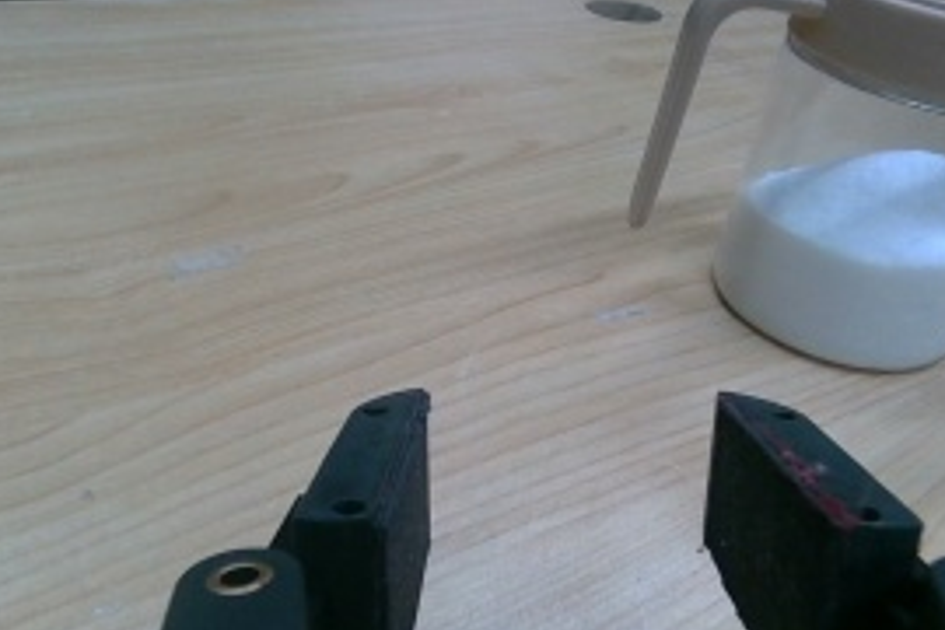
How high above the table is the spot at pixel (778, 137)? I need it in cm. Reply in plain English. It's 5.3 cm up.
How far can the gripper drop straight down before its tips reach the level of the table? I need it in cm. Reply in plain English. The tips are 4.9 cm up.
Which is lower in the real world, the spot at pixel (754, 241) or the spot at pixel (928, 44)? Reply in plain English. It's the spot at pixel (754, 241).
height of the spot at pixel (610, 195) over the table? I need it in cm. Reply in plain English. Its height is 0.0 cm.
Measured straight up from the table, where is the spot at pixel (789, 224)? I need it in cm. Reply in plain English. Its height is 3.5 cm.
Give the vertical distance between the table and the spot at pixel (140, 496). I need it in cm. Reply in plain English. It's 0.0 cm up.
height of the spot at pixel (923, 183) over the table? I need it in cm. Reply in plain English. It's 5.6 cm up.
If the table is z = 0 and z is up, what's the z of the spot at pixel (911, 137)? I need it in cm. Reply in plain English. It's 6.6 cm up.
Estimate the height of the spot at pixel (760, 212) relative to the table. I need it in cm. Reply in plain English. Its height is 3.3 cm.
